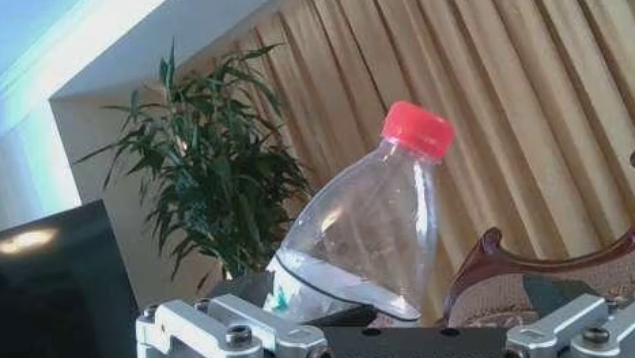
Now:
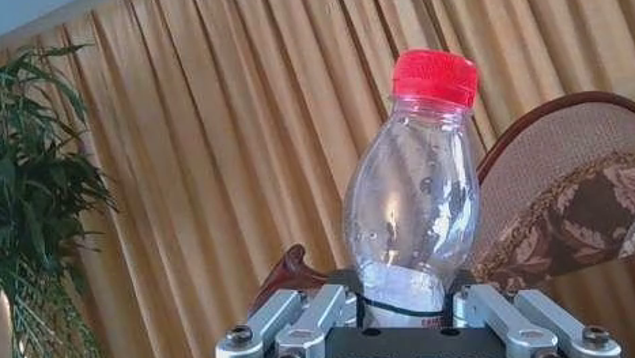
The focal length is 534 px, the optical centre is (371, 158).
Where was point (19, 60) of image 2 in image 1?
[224, 66]
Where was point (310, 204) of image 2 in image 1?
[500, 184]
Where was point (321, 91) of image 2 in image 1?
[505, 64]
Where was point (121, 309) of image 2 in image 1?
hidden
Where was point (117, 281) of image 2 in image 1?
hidden
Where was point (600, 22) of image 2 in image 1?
out of view
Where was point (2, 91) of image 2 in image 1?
[213, 95]
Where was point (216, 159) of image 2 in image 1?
hidden
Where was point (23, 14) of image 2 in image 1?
[223, 23]
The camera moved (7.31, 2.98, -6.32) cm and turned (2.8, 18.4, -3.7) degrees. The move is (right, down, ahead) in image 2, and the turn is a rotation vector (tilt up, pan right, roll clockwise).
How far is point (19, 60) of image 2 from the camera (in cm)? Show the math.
Match in image 1: (224, 66)
Lens distortion: small
Without the rotation = (224, 66) rotated by (-2.8, -18.4, 3.7) degrees = (23, 64)
Disparity in x = 23 - 19 = 4 px, too small to triangulate
Estimated depth: about 209.8 cm
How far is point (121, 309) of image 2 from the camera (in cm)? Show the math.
Match in image 1: hidden, so can't triangulate
Estimated depth: about 269.6 cm
